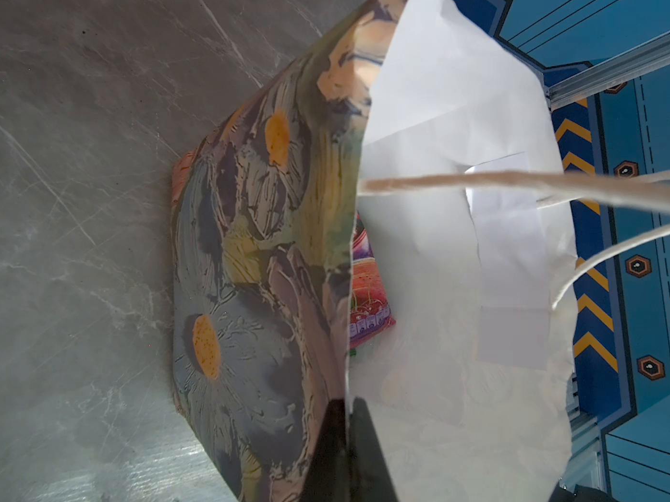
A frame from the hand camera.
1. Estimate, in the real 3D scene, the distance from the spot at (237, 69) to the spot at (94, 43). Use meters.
The distance is about 0.125 m.
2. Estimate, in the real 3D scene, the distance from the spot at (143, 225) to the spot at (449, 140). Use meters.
The distance is about 0.268 m.
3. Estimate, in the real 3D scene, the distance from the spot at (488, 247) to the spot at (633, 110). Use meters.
The distance is about 0.747 m.
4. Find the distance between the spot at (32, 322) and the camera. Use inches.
It's about 10.2 in away.
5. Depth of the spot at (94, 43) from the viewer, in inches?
Roughly 11.3 in from the viewpoint.
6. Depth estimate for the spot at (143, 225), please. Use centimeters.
Estimated at 29.9 cm.
